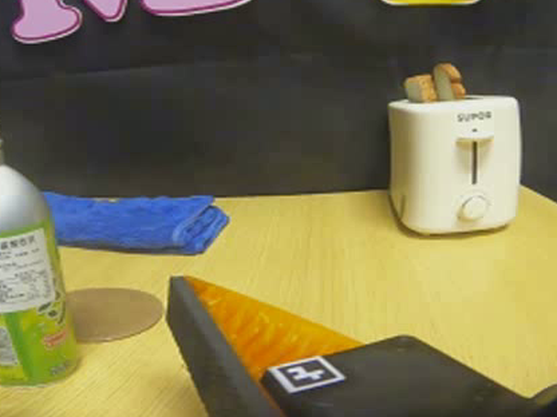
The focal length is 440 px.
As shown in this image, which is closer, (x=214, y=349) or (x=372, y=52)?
(x=214, y=349)

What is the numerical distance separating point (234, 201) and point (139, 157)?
144 mm

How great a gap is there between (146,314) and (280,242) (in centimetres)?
16.8

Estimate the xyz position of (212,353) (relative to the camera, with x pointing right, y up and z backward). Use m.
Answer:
(-0.014, -0.044, -0.109)

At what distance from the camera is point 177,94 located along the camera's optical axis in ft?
1.66

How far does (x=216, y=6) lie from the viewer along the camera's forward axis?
45.5cm

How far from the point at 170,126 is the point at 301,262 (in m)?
0.28

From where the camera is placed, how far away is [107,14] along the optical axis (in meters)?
0.45

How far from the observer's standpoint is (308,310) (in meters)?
0.29

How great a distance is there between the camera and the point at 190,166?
549mm

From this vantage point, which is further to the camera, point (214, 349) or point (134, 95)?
point (134, 95)

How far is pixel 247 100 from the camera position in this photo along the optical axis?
1.675 feet

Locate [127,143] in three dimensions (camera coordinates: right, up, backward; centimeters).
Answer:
(-19.9, 9.7, -53.5)

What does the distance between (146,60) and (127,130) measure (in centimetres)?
10.9

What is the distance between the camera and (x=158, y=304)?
11.98 inches

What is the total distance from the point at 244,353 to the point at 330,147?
1.483 ft

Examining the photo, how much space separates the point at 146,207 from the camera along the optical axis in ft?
1.64

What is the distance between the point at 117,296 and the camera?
31.6 cm

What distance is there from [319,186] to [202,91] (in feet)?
0.67

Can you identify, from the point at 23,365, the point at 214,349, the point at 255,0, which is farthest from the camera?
the point at 255,0

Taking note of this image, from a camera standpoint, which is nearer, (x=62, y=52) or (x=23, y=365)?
(x=23, y=365)

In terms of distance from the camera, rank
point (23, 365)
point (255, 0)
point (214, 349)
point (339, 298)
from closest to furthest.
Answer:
1. point (214, 349)
2. point (23, 365)
3. point (339, 298)
4. point (255, 0)

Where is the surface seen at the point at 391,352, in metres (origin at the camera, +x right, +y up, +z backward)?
(0.032, -0.040, -0.101)
